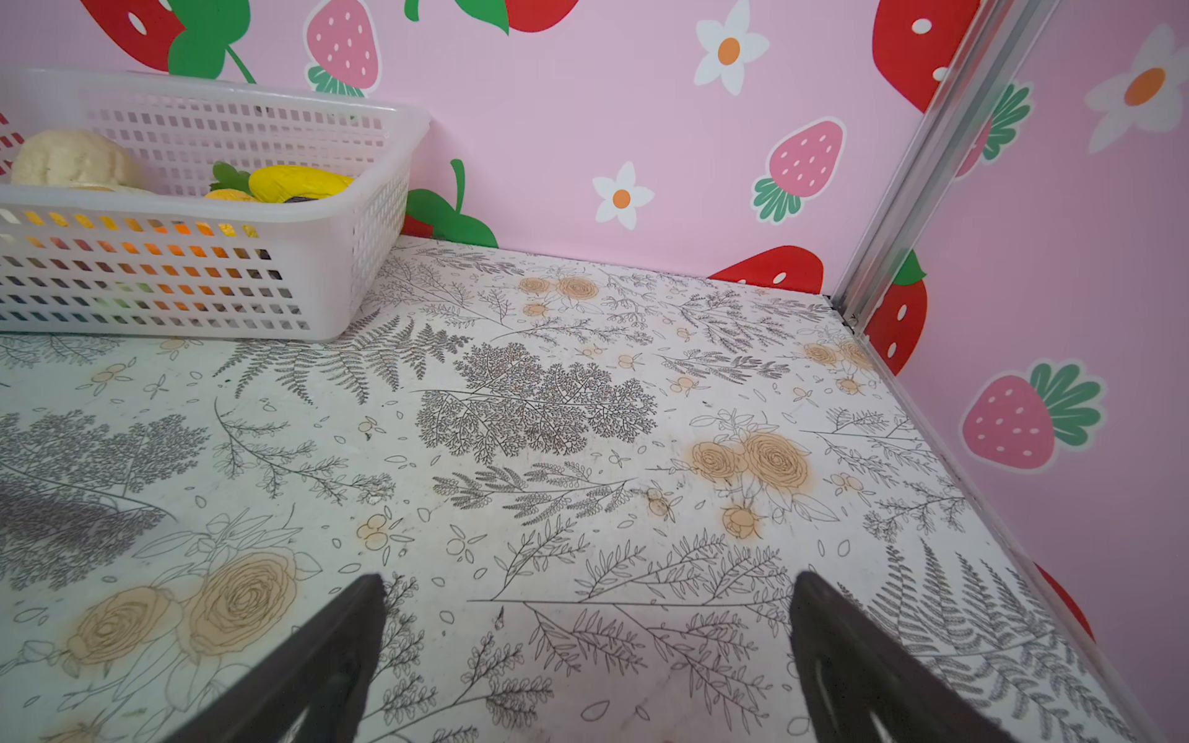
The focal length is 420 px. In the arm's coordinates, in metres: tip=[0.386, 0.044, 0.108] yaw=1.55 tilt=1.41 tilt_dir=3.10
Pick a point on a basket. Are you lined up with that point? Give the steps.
Basket: at (179, 264)
Going straight down, the gripper lands at: (551, 740)
Offset right in the image ≈ -0.226 m
Offset up in the image ≈ 0.175 m
Image right, in the arm's axes = (cos(yaw), sin(yaw)) = (cos(1.55), sin(1.55)) = (0.021, 1.000)
Image up, in the arm's axes = (-sin(yaw), cos(yaw)) = (-1.000, 0.021)
Move = offset right × image right + offset up × image up = -0.226 × (0.021, 1.000) + 0.175 × (-1.000, 0.021) = (-0.180, -0.222) m
Target = tip + move = (0.386, 0.044) + (-0.180, -0.222) = (0.206, -0.178) m
Length of the move = √((-0.180)² + (-0.222)²) = 0.286 m
Lined up (within 0.02 m)? 0.286 ≥ 0.02, so no
